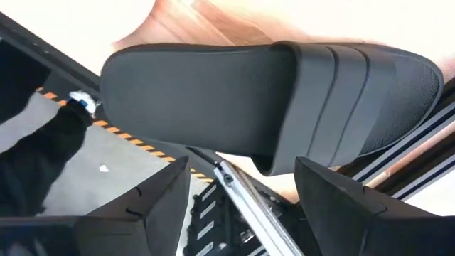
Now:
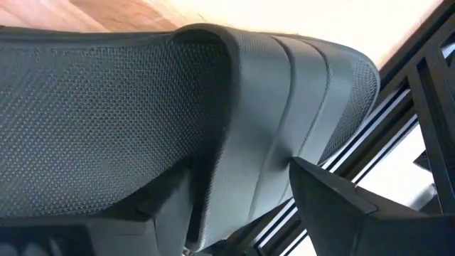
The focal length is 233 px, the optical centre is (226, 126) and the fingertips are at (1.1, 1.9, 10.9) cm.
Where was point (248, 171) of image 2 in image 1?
[304, 137]
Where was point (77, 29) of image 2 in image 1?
[220, 44]
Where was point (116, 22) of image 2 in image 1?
[238, 39]
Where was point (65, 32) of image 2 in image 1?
[213, 45]
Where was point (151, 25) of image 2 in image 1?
[258, 40]
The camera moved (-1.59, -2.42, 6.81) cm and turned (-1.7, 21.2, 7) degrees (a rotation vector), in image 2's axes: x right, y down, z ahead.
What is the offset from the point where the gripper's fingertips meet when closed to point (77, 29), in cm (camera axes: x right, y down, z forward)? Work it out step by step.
Same point in image 1: (220, 44)
Lens distortion: small
Corrected for the turn = (220, 44) rotated by (1.7, -21.2, -7) degrees = (116, 35)
Parallax in x = 116 - 77 = 39 px
Pixels from centre = 116 - 226 = -110 px
Depth = (focal length * move right - pixels from centre * move ahead) / parallax = (233 * (-1.59) - (-110) * 6.81) / 39 = (-370.47 - (-749.1)) / 39 = 378.63 / 39 = 9.7 cm
Right of the camera = (x - centre x) * depth / focal length = (77 - 226) * 9.7 / 233 = -6.2 cm
Down from the camera = (y - centre y) * depth / focal length = (29 - 126) * 9.7 / 233 = -4.0 cm
Offset = (right, down, depth) - fingertips = (-6.2, -4.0, 9.7) - (1.1, 1.9, 10.9) = (-7.3, -5.9, -1.2) cm
If I closed now, would that point be between the fingertips? no
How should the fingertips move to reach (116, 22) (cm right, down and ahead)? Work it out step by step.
Same point in image 1: (238, 39)
Lens distortion: small
Corrected for the turn = (238, 39) rotated by (1.7, -21.2, -7) degrees = (137, 30)
Parallax in x = 137 - 116 = 21 px
Pixels from centre = 137 - 226 = -89 px
Depth = (focal length * move right - pixels from centre * move ahead) / parallax = (233 * (-1.59) - (-89) * 6.81) / 21 = (-370.47 - (-606.09)) / 21 = 235.62 / 21 = 11.2 cm
Right of the camera = (x - centre x) * depth / focal length = (116 - 226) * 11.2 / 233 = -5.3 cm
Down from the camera = (y - centre y) * depth / focal length = (22 - 126) * 11.2 / 233 = -5.0 cm
Offset = (right, down, depth) - fingertips = (-5.3, -5.0, 11.2) - (1.1, 1.9, 10.9) = (-6.4, -6.9, 0.3) cm
If I closed now, would that point be between the fingertips? no
